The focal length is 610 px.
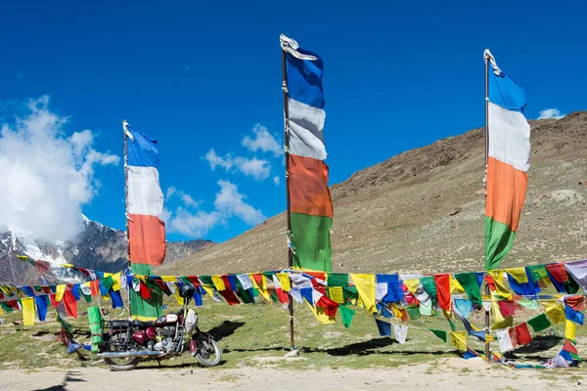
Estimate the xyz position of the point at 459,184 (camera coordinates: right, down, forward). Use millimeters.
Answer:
(20398, -1384, 75125)

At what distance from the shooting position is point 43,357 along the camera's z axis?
53.1 feet

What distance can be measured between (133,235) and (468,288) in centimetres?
1015

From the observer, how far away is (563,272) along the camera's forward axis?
1341 centimetres

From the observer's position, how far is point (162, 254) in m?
19.2

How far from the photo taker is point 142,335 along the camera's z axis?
45.9ft

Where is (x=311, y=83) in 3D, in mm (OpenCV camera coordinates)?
(476, -2946, 16062)

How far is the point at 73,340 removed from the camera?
1753 cm

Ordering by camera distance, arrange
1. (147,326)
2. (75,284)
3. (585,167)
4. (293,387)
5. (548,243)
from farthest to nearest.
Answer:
(585,167) > (548,243) > (75,284) > (147,326) > (293,387)

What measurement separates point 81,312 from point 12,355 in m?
7.12

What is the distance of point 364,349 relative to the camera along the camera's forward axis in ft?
50.2

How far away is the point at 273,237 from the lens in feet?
247

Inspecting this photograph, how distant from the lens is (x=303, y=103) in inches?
626

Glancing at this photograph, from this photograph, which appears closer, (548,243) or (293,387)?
(293,387)

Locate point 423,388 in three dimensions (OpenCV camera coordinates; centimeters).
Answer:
(227, 338, 1069)

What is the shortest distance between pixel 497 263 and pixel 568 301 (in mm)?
1628

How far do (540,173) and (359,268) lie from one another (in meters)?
30.6

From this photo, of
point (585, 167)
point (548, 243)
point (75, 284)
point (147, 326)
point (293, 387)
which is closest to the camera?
point (293, 387)

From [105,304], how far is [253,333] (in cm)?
1133

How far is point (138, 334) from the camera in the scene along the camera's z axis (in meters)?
14.0

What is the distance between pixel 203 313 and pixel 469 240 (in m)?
29.6

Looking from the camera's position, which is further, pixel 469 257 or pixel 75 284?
pixel 469 257

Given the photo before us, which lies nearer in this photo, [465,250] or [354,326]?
[354,326]
